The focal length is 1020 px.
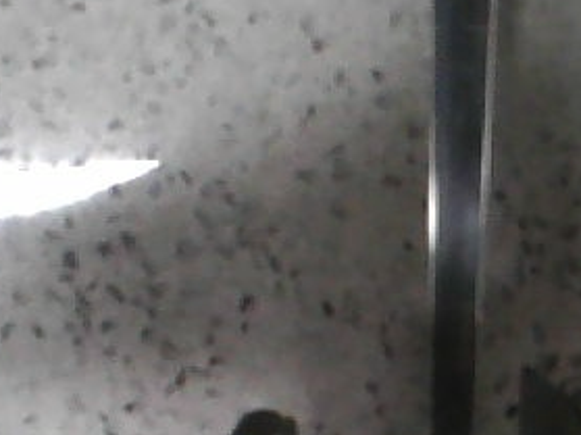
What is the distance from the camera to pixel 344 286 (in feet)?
0.427

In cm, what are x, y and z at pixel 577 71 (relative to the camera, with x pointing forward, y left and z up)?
(12.2, -3.5, 1.8)

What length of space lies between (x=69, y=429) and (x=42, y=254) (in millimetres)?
24

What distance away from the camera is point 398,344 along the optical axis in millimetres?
132

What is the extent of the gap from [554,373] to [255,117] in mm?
51

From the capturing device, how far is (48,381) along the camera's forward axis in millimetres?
135

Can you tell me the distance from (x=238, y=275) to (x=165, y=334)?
1.2 centimetres

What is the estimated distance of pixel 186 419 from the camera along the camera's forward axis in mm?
136

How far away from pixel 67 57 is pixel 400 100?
0.040 meters

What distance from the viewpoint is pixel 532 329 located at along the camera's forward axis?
13.1 centimetres

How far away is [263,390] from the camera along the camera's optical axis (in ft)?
0.441

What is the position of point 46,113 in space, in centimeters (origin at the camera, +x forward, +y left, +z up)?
(12.6, 2.9, 1.2)

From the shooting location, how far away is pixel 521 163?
0.410 feet

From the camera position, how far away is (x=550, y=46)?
121 mm

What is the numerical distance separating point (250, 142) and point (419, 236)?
0.079 feet

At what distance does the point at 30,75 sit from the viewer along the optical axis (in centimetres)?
12.5

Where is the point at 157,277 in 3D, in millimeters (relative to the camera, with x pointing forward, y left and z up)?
(131, 17, -8)

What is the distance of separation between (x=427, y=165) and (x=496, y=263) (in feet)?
0.051
